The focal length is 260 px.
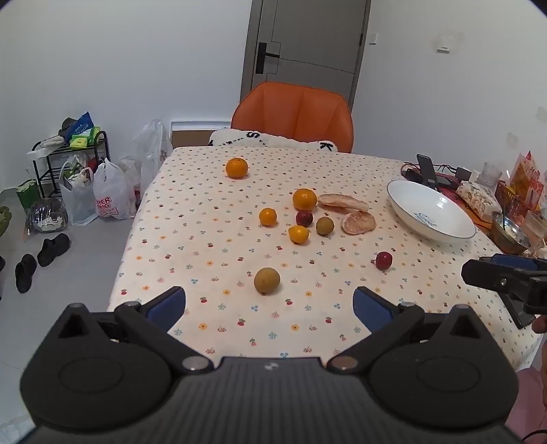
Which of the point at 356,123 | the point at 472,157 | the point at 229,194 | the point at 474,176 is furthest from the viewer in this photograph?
the point at 356,123

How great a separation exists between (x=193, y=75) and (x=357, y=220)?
1631mm

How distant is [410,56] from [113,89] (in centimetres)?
196.4

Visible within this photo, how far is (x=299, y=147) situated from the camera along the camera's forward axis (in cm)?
90.3

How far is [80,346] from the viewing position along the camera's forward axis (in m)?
0.054

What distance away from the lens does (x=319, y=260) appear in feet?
1.052

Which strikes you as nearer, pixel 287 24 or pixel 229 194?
pixel 229 194

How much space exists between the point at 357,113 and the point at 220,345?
1974 mm

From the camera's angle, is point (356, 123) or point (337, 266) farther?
point (356, 123)

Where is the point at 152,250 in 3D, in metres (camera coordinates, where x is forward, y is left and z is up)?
(0.294, 0.147, -0.027)

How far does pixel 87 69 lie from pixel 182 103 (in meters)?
0.815

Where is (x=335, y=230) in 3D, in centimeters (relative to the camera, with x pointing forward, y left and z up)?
(38.0, -9.8, -0.3)

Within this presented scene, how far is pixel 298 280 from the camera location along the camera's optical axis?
0.941 ft

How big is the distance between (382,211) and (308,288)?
0.259 metres

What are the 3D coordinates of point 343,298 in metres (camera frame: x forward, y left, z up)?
(0.273, -0.082, -0.079)

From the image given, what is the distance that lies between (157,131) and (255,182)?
129.6cm

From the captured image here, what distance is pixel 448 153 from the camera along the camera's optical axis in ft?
3.286

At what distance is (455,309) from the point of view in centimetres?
7.8

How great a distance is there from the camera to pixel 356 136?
1795 millimetres

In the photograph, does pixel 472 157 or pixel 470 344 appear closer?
pixel 470 344

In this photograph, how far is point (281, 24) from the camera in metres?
1.333

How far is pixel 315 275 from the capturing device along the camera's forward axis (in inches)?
11.76

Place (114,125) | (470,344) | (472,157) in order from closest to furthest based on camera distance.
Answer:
(470,344) → (472,157) → (114,125)
